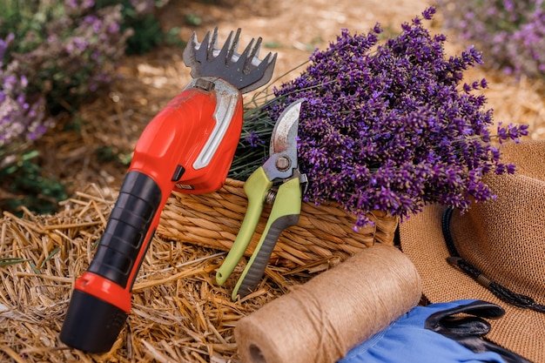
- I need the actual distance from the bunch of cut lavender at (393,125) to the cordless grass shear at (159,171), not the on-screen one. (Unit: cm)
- Roughly 22.9 cm.
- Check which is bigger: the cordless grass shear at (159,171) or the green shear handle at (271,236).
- The cordless grass shear.
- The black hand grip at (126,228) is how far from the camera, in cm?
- Roughly 70.4 cm.
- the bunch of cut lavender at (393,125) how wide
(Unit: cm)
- Roughly 24.7 cm.
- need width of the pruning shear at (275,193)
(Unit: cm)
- Roughly 6.0 cm.
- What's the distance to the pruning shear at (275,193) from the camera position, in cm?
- Roughly 81.2 cm.
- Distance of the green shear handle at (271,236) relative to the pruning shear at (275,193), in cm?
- Roughly 4.4 cm.
